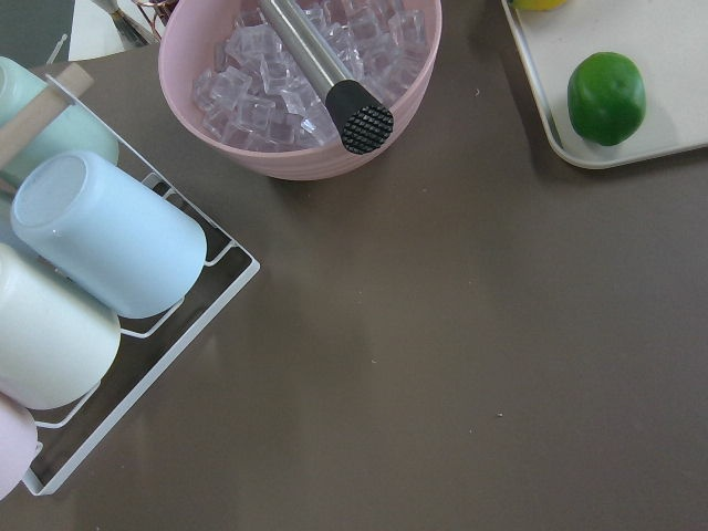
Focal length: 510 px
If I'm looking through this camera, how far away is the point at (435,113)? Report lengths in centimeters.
approximately 41.8 cm
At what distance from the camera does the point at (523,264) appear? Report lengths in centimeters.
approximately 36.5 cm
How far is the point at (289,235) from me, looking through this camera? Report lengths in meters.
approximately 0.405 m
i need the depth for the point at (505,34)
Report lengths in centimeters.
approximately 43.2 cm
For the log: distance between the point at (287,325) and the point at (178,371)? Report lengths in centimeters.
approximately 8.8 cm
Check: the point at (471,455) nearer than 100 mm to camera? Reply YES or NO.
NO
